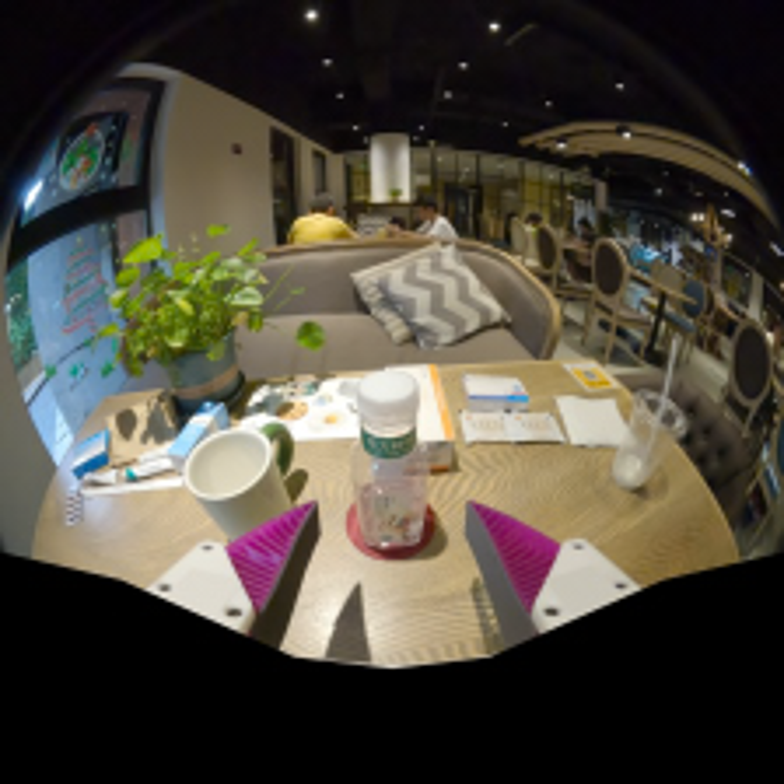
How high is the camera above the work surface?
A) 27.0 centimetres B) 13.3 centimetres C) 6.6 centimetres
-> A
